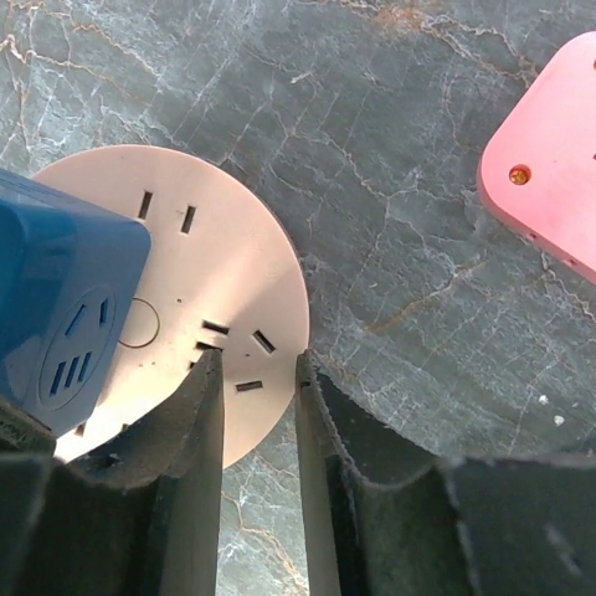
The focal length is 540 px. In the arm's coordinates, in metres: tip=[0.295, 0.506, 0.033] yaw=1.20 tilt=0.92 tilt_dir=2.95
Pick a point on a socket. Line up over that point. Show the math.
Socket: at (221, 294)
Spot straight below the gripper: (265, 358)
Gap right in the image ≈ -0.012 m
Gap up in the image ≈ 0.018 m
Image right, in the arm's axes = (cos(yaw), sin(yaw)) = (cos(1.20), sin(1.20)) = (0.362, 0.932)
Image up, in the arm's axes = (-sin(yaw), cos(yaw)) = (-0.932, 0.362)
Move = gap right · image right + gap up · image up = -0.012 · (0.362, 0.932) + 0.018 · (-0.932, 0.362) = (-0.021, -0.005) m
Target = tip + move = (0.295, 0.506) + (-0.021, -0.005) = (0.274, 0.501) m
Distance to move = √((-0.021)² + (-0.005)²) = 0.022 m
Lined up already (within 0.02 m)? 0.022 ≥ 0.02, so no
